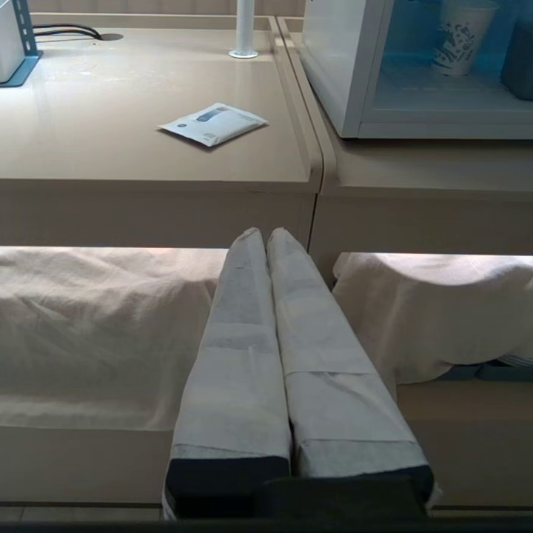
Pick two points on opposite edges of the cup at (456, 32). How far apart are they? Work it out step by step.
Actual size ≈ 6.1 cm
Opposite edges: (439, 24), (481, 43)
Size in pixels = √((481 − 439)² + (43 − 24)²) = 46 px
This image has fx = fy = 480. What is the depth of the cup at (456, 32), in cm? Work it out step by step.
Distance = focal length × actual size / size in pixels = 480 × 6.1 / 46 = 63.7 cm
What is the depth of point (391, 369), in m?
0.890
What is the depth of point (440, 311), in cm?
83.7
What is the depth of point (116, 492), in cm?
107.0
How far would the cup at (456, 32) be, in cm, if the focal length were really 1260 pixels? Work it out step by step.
Distance = focal length × actual size / size in pixels = 1260 × 6.1 / 46 = 167.1 cm
